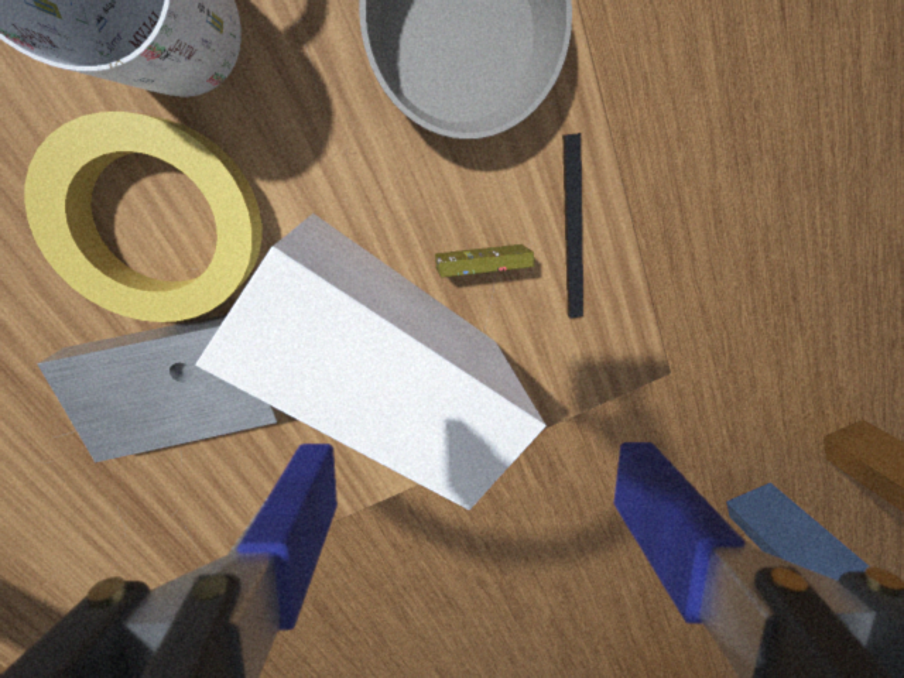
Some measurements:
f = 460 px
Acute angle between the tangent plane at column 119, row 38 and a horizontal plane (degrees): 0
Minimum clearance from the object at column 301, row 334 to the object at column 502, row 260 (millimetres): 18
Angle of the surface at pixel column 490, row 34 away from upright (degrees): 90
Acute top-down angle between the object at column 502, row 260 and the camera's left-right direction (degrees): 5
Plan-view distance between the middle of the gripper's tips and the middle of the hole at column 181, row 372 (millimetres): 159
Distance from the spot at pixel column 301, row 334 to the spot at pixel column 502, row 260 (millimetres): 137
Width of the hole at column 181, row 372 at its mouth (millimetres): 14
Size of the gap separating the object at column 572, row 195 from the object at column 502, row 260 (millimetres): 31
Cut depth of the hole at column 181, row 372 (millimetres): 8
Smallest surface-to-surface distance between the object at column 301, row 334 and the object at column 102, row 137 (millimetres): 11
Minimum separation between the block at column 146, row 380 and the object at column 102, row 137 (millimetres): 8
